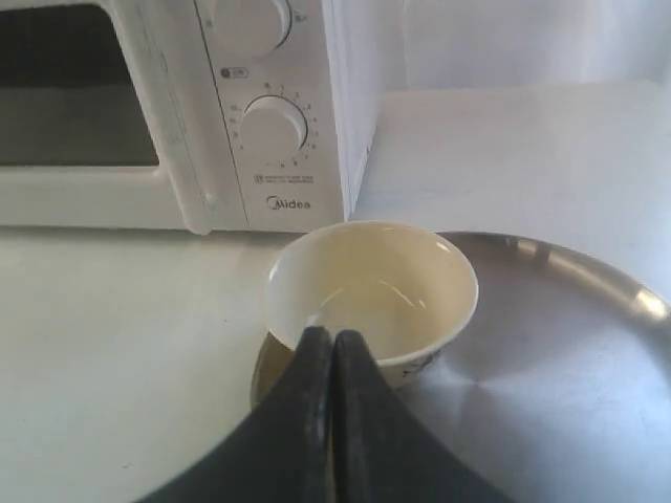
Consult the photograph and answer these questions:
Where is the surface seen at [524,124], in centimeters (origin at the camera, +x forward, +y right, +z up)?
(60.4, 22.1, 12.4)

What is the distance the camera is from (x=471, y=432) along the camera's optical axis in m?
0.277

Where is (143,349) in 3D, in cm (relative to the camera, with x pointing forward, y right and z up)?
(35.6, -13.1, -8.1)

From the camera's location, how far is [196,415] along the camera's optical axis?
12.03 inches

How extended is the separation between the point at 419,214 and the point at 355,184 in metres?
0.063

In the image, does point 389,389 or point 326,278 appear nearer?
point 389,389

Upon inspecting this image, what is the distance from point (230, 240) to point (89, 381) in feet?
0.541

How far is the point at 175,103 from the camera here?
1.158ft

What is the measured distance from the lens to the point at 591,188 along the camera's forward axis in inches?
18.67

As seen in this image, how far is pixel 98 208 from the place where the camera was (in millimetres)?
451

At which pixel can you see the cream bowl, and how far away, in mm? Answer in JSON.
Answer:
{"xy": [372, 284], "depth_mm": 367}

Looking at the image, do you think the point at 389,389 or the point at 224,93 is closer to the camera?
the point at 389,389

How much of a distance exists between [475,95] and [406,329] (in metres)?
0.456

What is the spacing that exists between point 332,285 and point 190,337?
0.106 meters

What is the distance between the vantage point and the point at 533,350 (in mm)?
319

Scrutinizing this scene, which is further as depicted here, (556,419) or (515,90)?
(515,90)

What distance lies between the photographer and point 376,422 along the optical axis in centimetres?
7.9

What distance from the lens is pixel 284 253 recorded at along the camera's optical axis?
340 mm
